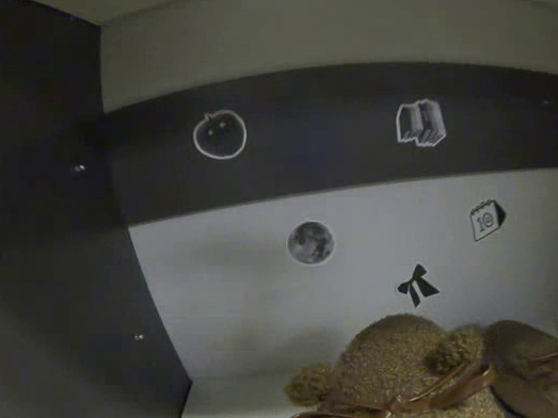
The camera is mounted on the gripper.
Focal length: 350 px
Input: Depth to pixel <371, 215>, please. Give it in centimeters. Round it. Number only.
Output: 28
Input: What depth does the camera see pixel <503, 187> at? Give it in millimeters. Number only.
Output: 266
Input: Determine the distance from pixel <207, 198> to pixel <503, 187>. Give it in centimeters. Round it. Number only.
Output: 26
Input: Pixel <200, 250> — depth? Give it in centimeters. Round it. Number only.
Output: 29
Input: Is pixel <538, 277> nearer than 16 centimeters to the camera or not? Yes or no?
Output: No
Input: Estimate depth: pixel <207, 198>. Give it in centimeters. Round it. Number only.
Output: 28
